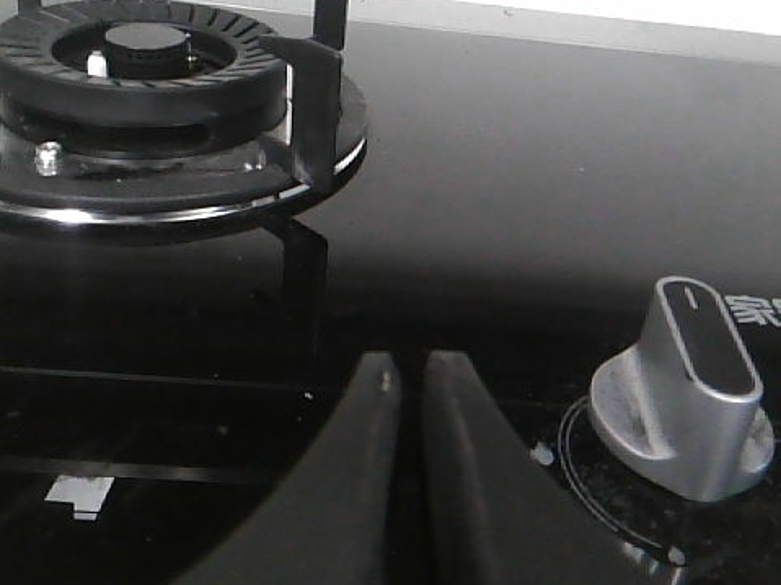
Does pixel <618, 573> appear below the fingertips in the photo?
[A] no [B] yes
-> B
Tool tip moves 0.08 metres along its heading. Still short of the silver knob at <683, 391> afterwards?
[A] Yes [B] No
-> B
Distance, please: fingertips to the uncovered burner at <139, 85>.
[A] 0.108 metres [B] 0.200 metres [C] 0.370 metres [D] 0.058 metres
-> B
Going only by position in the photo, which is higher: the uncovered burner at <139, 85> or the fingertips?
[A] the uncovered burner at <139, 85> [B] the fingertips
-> A
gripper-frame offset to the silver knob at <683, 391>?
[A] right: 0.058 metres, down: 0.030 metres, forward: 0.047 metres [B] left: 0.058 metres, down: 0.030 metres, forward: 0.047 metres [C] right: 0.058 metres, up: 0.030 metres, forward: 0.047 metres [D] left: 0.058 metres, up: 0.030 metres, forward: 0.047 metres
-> A
